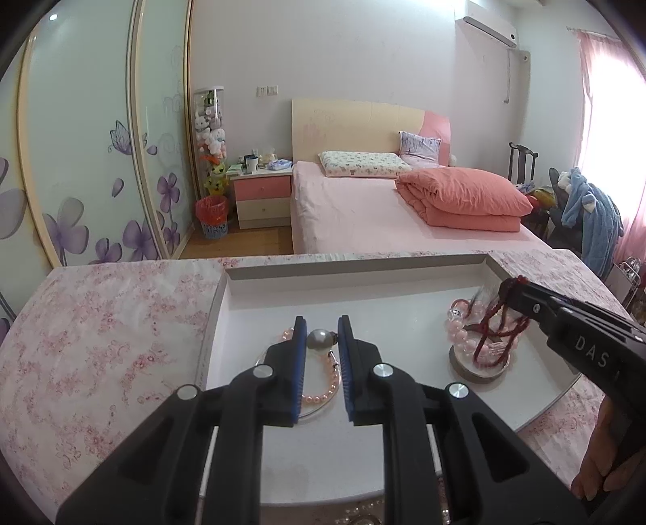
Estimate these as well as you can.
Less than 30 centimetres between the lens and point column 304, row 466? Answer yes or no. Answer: yes
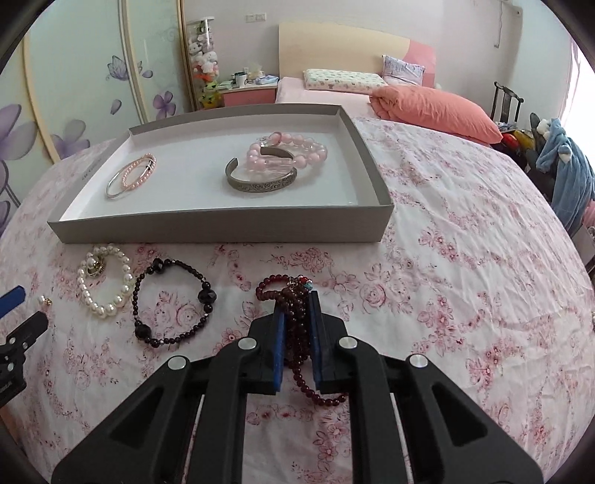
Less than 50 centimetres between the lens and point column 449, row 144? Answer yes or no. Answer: yes
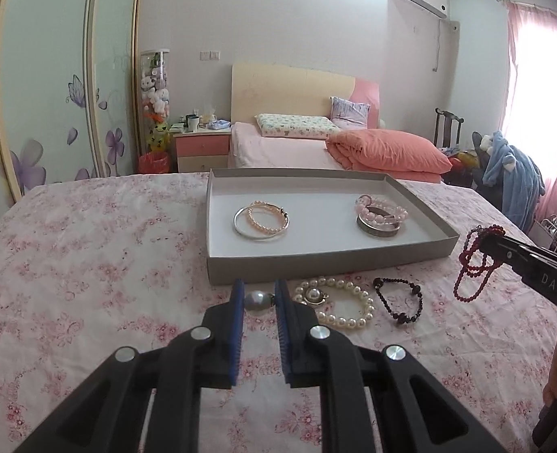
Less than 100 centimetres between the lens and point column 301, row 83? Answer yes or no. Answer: no
